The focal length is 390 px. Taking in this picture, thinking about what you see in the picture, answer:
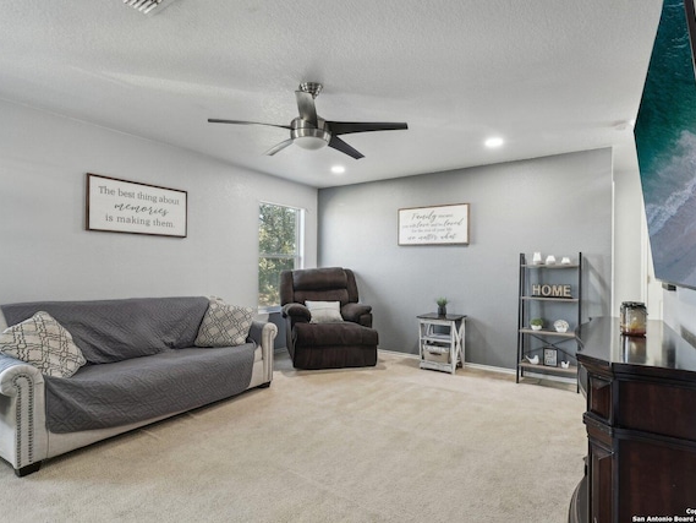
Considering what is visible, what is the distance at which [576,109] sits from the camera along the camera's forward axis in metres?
3.00

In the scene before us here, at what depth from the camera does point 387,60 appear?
2.33m

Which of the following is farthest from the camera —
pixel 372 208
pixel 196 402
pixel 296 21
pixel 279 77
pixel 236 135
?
pixel 372 208

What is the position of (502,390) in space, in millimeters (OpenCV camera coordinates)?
(1481, 1235, 3736)

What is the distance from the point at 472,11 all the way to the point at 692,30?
1.14 meters

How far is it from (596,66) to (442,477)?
259 cm

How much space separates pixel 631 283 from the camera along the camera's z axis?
489cm

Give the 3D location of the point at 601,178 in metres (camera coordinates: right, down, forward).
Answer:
(2.57, -0.84, 3.95)

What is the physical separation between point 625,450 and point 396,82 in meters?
2.32

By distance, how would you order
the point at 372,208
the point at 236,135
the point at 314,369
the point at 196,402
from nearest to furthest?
the point at 196,402, the point at 236,135, the point at 314,369, the point at 372,208

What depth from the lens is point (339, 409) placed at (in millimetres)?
3156

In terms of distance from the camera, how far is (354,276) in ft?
18.2

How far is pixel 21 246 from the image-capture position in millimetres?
2951

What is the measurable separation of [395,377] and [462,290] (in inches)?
55.4

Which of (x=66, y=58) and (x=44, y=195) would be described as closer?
(x=66, y=58)

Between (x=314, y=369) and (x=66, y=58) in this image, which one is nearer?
(x=66, y=58)

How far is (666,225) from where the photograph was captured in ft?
4.81

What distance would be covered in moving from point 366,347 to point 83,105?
346 cm

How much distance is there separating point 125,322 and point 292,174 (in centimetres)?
277

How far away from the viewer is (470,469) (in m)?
2.24

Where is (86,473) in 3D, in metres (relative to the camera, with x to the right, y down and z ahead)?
(-1.49, 1.20, 2.19)

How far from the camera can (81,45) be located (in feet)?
7.11
